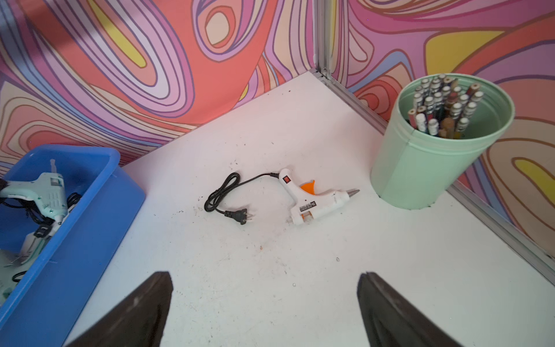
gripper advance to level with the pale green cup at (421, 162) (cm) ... 15.1
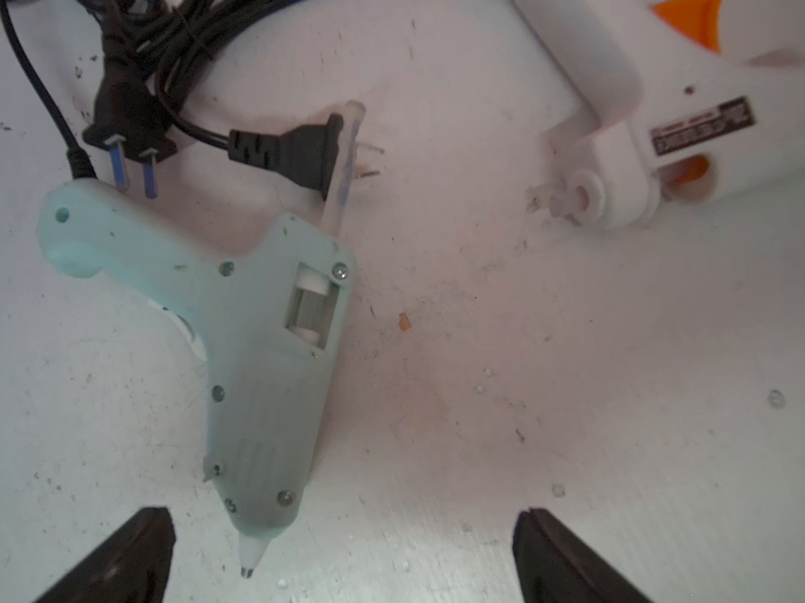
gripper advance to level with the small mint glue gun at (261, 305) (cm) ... 5.2
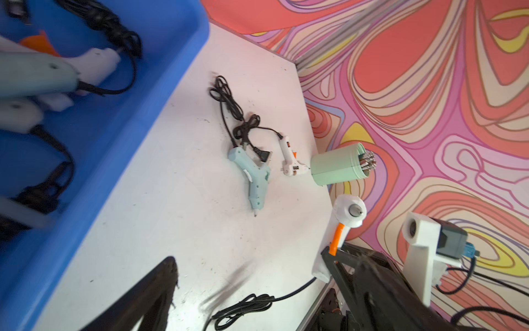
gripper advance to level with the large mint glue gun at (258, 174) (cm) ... 29.4
